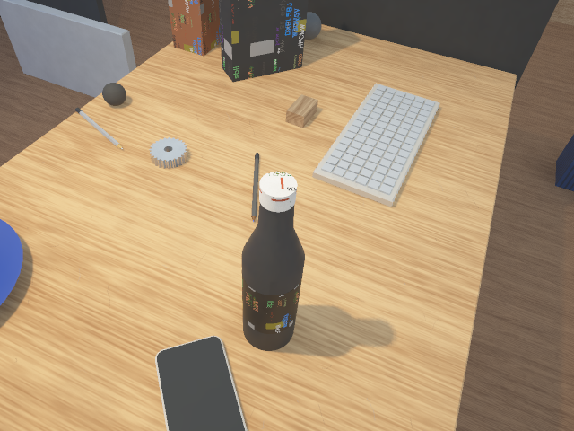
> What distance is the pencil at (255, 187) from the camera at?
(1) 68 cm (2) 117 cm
1
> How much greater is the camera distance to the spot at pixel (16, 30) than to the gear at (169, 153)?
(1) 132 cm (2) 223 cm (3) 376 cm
1
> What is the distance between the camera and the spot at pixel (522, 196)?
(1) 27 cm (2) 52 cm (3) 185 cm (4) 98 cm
3
